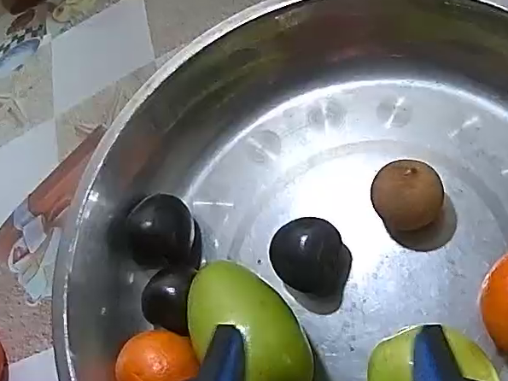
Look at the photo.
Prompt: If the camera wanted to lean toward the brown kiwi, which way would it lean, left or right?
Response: Right

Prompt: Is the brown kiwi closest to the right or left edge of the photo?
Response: Right

